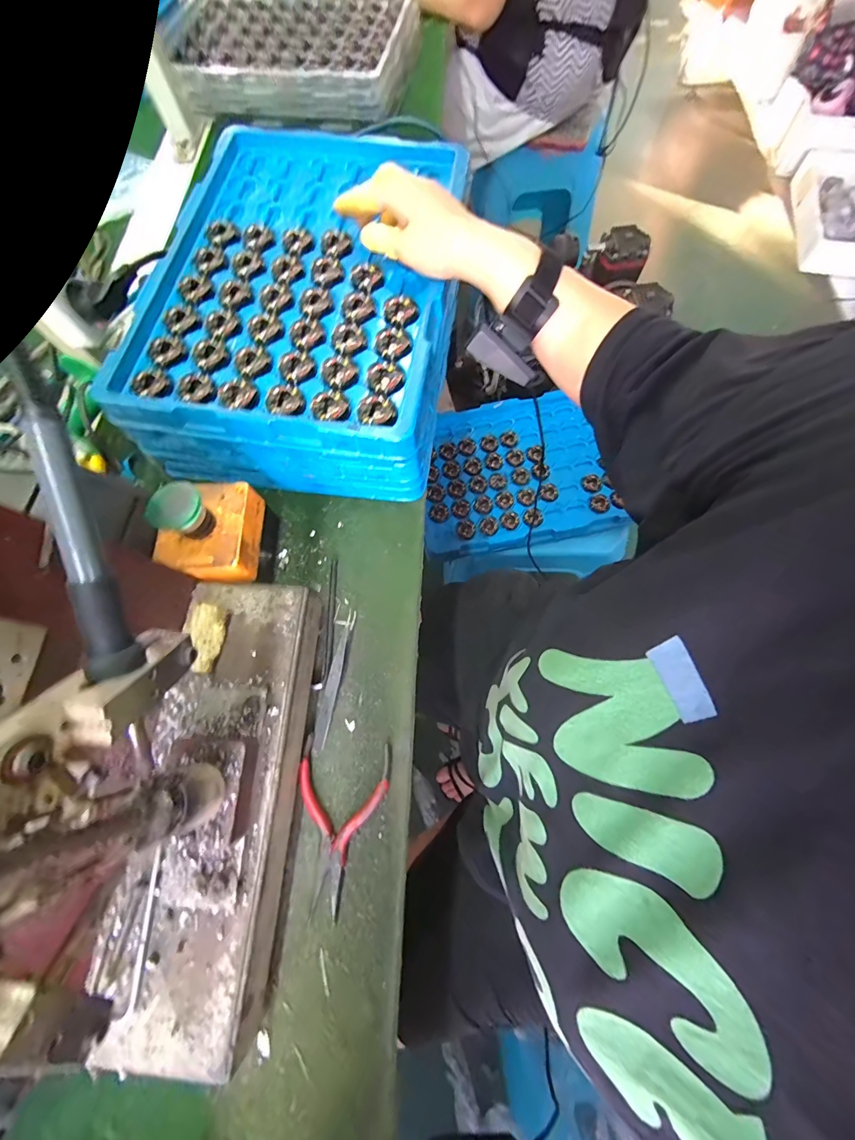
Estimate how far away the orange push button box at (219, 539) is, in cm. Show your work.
Edge pixels: (148, 523), (277, 523)
Physical span ≈ 10.9 cm
Span in the image = 277 − 148 = 129 px
Focal length ≈ 400 px
Distance = focal length × physical span / span in the image = 400 × 10.9 / 129 = 33.8 cm
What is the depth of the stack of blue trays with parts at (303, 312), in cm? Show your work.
Edge pixels: (93, 381), (445, 379)
Physical span ≈ 36.0 cm
Span in the image = √((445 − 93)² + (381 − 379)²) = 352 px
Distance = focal length × physical span / span in the image = 400 × 36.0 / 352 = 40.9 cm
